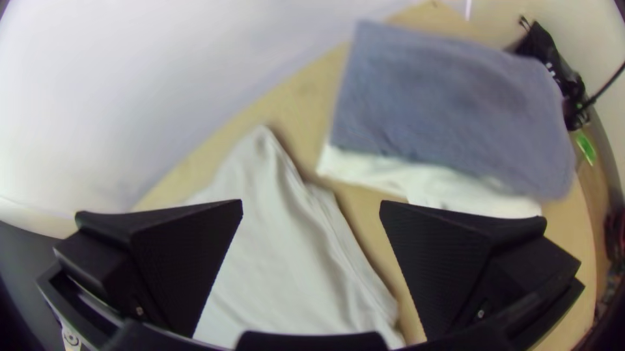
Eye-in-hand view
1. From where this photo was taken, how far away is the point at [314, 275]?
26.6 cm
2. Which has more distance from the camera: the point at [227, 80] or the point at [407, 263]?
The point at [227, 80]
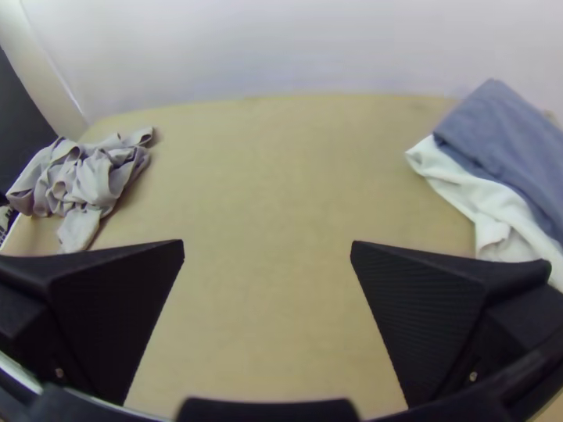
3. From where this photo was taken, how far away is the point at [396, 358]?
7.4 cm
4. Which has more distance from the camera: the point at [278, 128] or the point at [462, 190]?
The point at [278, 128]
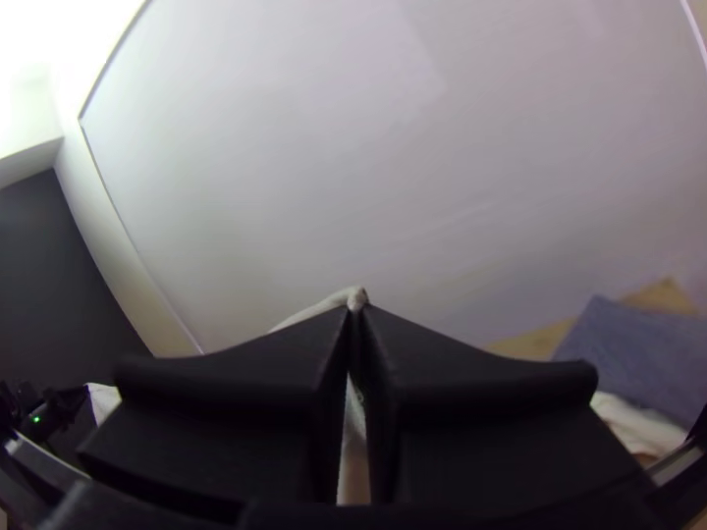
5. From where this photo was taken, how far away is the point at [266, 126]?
72.2 cm
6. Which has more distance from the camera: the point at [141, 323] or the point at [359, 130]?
The point at [141, 323]
